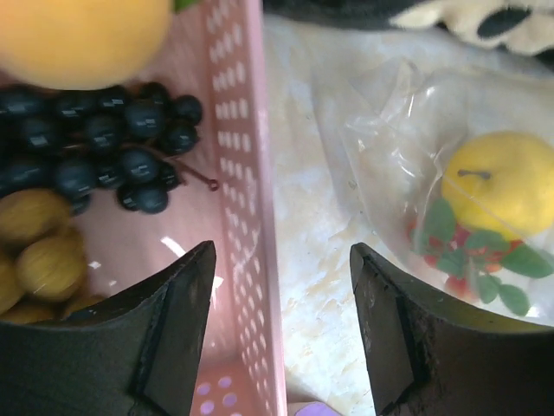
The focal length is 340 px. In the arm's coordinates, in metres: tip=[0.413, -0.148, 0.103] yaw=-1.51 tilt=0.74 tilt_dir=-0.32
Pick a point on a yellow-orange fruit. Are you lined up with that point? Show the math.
Yellow-orange fruit: pixel (31, 212)
Going straight down, the gripper lands at: (280, 249)
Gap right in the picture ≈ -0.101 m
Gap up in the picture ≈ 0.021 m
Picture right, in the arm's axes = (cos(yaw), sin(yaw)) = (cos(-1.51), sin(-1.51)) = (0.061, -0.998)
Picture up, in the arm's axes = (-sin(yaw), cos(yaw)) = (0.998, 0.061)
Move = gap right × picture right + gap up × picture up = -0.101 × (0.061, -0.998) + 0.021 × (0.998, 0.061) = (0.015, 0.102) m
Target = tip + move = (0.413, -0.148) + (0.015, 0.102) = (0.428, -0.046) m
Length of the move = √(0.015² + 0.102²) = 0.103 m
Lined up (within 0.02 m)? 0.103 ≥ 0.02, so no
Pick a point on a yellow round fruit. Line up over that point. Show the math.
Yellow round fruit: pixel (497, 185)
Going straight down, the gripper lands at: (280, 249)
Gap right in the picture ≈ 0.171 m
Gap up in the picture ≈ 0.017 m
Picture right, in the arm's axes = (cos(yaw), sin(yaw)) = (cos(-1.51), sin(-1.51)) = (0.061, -0.998)
Picture up, in the arm's axes = (-sin(yaw), cos(yaw)) = (0.998, 0.061)
Move = gap right × picture right + gap up × picture up = 0.171 × (0.061, -0.998) + 0.017 × (0.998, 0.061) = (0.027, -0.170) m
Target = tip + move = (0.413, -0.148) + (0.027, -0.170) = (0.440, -0.318) m
Length of the move = √(0.027² + (-0.170)²) = 0.172 m
Lined up to begin with (within 0.02 m)? 0.172 ≥ 0.02, so no
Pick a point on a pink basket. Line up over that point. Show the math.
Pink basket: pixel (210, 60)
Going straight down, the gripper lands at: (280, 249)
Gap right in the picture ≈ -0.019 m
Gap up in the picture ≈ 0.094 m
Picture right, in the arm's axes = (cos(yaw), sin(yaw)) = (cos(-1.51), sin(-1.51)) = (0.061, -0.998)
Picture up, in the arm's axes = (-sin(yaw), cos(yaw)) = (0.998, 0.061)
Move = gap right × picture right + gap up × picture up = -0.019 × (0.061, -0.998) + 0.094 × (0.998, 0.061) = (0.093, 0.025) m
Target = tip + move = (0.413, -0.148) + (0.093, 0.025) = (0.506, -0.123) m
Length of the move = √(0.093² + 0.025²) = 0.096 m
Lined up to begin with (within 0.02 m)? 0.096 ≥ 0.02, so no
